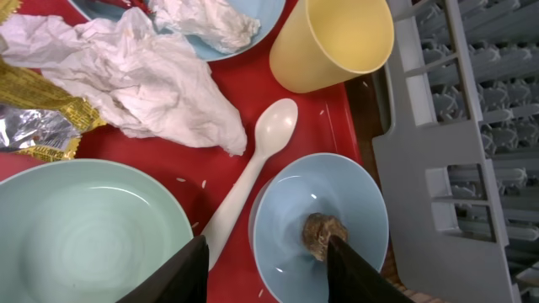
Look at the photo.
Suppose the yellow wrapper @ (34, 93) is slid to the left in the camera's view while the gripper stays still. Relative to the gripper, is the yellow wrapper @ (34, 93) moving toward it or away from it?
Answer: away from it
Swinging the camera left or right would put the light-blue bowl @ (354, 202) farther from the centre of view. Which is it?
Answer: left
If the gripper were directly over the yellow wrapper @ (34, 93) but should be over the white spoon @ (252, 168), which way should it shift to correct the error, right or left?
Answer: right
